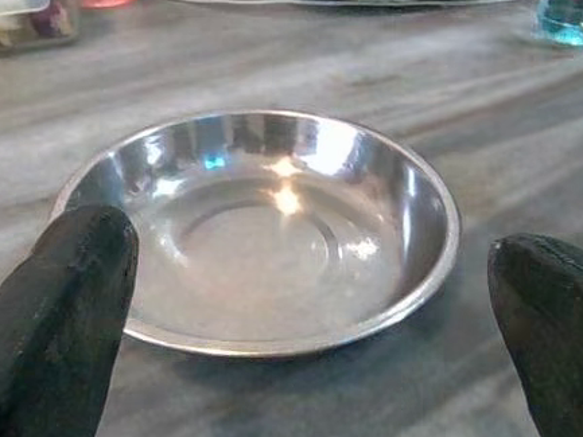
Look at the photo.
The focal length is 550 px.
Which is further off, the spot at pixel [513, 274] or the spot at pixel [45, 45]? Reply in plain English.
Of the two, the spot at pixel [513, 274] and the spot at pixel [45, 45], the farther is the spot at pixel [45, 45].
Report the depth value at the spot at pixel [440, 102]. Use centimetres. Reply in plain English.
The camera is separated from the spot at pixel [440, 102] by 34.5 cm.
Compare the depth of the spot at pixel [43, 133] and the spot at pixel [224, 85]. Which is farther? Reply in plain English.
Comparing the spot at pixel [43, 133] with the spot at pixel [224, 85], the object at greater depth is the spot at pixel [224, 85].
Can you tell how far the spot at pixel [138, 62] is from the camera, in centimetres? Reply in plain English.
As far as I can tell, the spot at pixel [138, 62] is 38.6 cm from the camera.
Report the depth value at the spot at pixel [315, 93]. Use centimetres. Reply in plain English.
The spot at pixel [315, 93] appears at a camera distance of 35.1 cm.
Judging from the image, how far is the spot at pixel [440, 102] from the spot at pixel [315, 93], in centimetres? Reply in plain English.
The spot at pixel [440, 102] and the spot at pixel [315, 93] are 7.9 cm apart.
